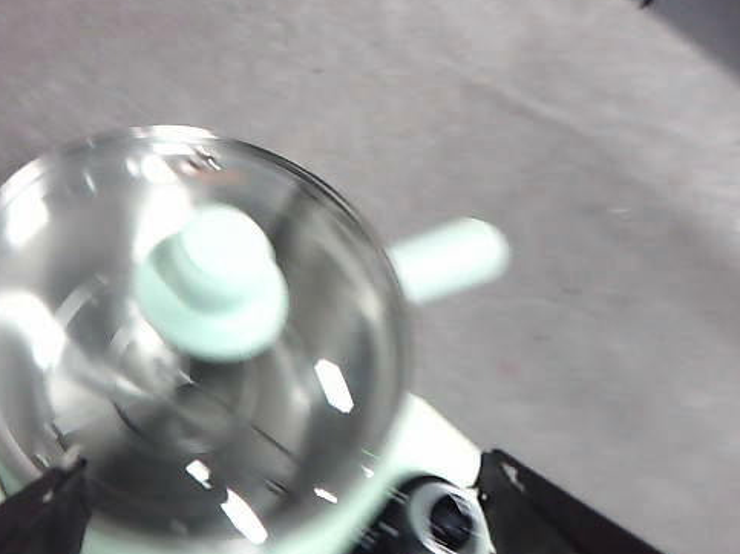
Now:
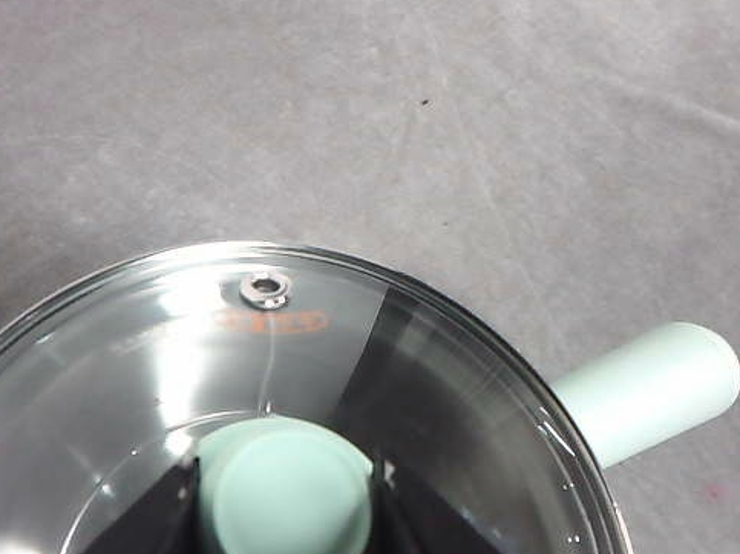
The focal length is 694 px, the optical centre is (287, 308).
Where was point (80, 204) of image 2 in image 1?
[32, 122]
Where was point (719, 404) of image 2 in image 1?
[492, 271]
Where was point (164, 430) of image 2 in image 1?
[132, 244]
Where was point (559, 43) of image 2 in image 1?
[424, 37]
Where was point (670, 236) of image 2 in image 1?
[492, 190]
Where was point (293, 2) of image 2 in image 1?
out of view
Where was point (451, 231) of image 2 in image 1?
[331, 172]
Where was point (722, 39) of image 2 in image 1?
[548, 47]
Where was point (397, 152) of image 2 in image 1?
[293, 107]
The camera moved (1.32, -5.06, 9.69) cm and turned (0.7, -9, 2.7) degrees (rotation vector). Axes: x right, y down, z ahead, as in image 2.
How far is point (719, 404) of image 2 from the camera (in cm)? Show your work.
Same point in image 1: (492, 271)
Lens distortion: small
Without the rotation = (492, 271) rotated by (-0.7, 9, -2.7) degrees = (615, 265)
Parallax in y = 265 - 404 = -139 px
Pixels from centre = 265 - 308 = -43 px
Depth = (focal length · move down - pixels from centre · move ahead) / parallax = (694 · (-5.06) - (-43) · 9.69) / (-139) = (-3511.64 - (-416.67)) / (-139) = -3094.97 / (-139) = 22.3 cm
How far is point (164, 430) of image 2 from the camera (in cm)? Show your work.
Same point in image 1: (132, 244)
Lens distortion: small
Without the rotation = (132, 244) rotated by (-0.7, 9, -2.7) degrees = (241, 259)
Parallax in y = 259 - 430 = -171 px
Pixels from centre = 259 - 308 = -49 px
Depth = (focal length · move down - pixels from centre · move ahead) / parallax = (694 · (-5.06) - (-49) · 9.69) / (-171) = (-3511.64 - (-474.81)) / (-171) = -3036.83 / (-171) = 17.8 cm
